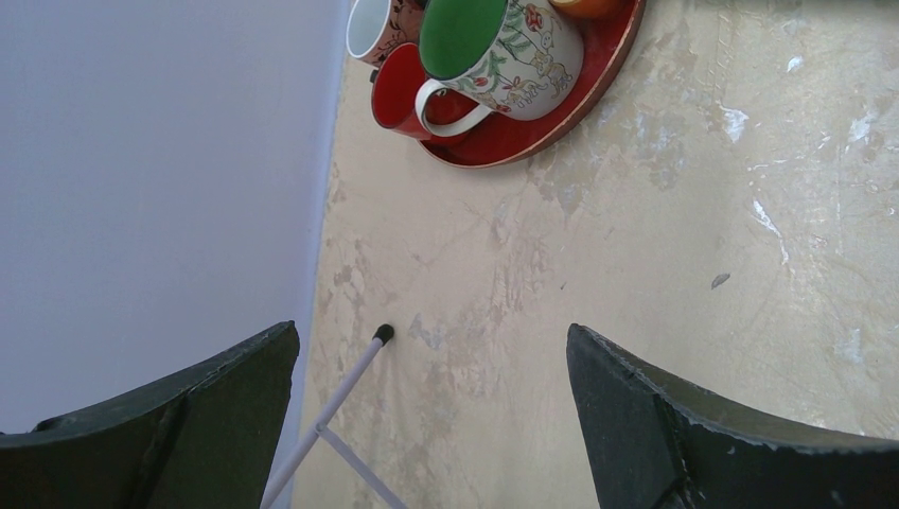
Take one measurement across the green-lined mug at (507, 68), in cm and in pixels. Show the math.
Physical size: about 13.7 cm
Endpoints: (424, 68), (580, 68)
Size in pixels = 580 - 424 = 156 px
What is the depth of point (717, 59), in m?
0.331
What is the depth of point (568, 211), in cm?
40.5
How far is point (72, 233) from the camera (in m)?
0.531
